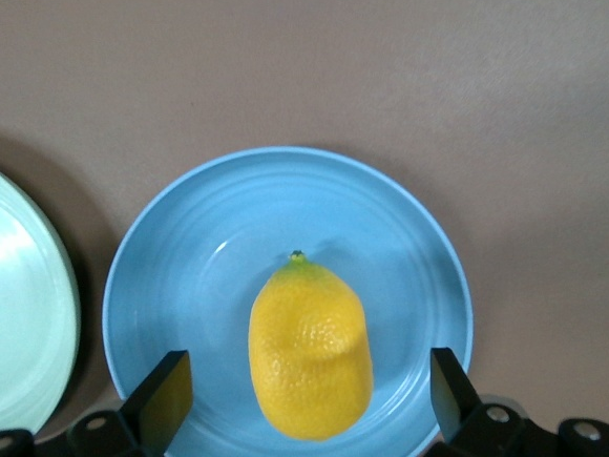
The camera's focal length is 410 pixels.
<question>right or left: to end up in the horizontal centre of the frame, which way does the blue plate near (204, 247) move?</question>
<answer>Right.</answer>
<question>If the robot picked up the blue plate near (204, 247) and carried it over to the lemon, would it move up or down in the image?</question>
<answer>Down.</answer>
<question>in the frame, does the blue plate near (204, 247) sit left or right of the lemon?</question>
<answer>Left.</answer>
